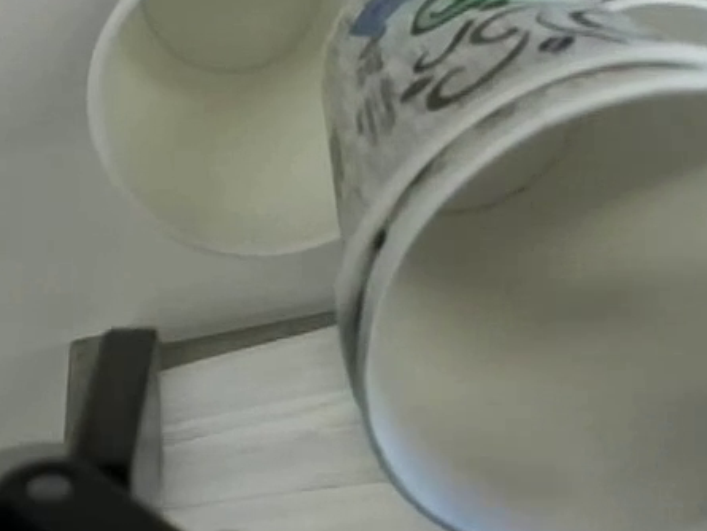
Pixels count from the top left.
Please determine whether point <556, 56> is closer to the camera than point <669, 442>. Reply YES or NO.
YES
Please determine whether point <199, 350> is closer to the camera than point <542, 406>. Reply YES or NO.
NO
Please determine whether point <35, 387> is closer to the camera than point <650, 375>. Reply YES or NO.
NO
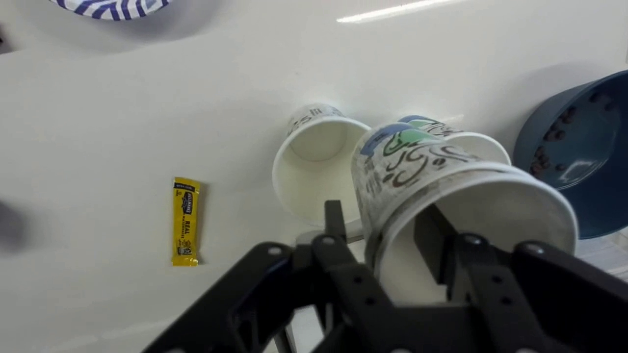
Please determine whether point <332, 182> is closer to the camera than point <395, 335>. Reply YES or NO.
NO
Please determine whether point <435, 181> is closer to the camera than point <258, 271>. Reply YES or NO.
NO
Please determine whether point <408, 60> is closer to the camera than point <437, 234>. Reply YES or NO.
NO
